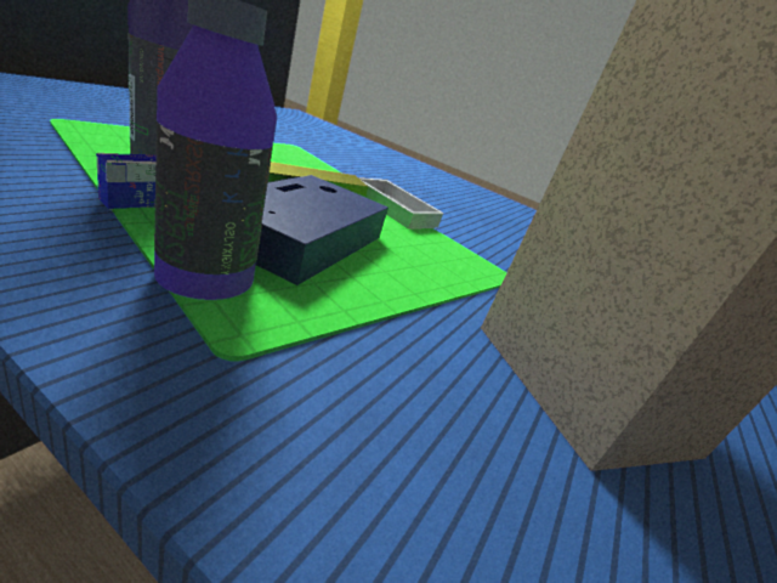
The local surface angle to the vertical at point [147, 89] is 0 degrees.
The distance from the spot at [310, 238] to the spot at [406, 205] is 22.7 centimetres.
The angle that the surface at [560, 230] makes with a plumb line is 0 degrees.
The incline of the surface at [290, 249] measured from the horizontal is 90 degrees.
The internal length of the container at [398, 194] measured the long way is 8.7 centimetres.
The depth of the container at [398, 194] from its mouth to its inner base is 1.4 centimetres.
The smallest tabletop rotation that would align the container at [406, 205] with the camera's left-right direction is 49 degrees.
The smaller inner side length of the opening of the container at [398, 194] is 4.0 centimetres.
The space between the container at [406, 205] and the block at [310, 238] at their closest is 5.0 centimetres.
